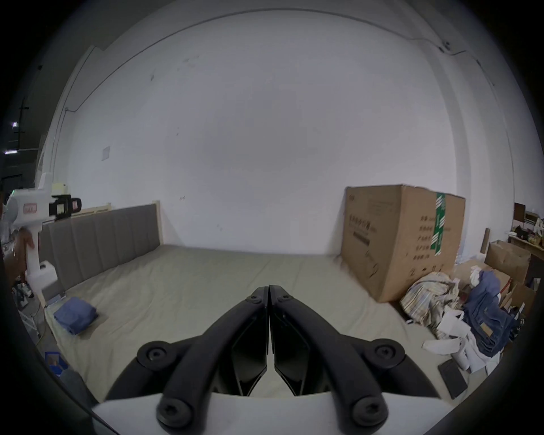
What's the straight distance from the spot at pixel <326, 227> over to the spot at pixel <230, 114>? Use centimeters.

111.2

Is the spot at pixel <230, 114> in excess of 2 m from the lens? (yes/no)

No

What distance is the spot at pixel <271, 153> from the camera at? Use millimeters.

1062

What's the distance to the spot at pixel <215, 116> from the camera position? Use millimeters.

1051

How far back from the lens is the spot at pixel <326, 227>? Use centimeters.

110.6

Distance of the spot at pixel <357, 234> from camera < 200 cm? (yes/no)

Yes

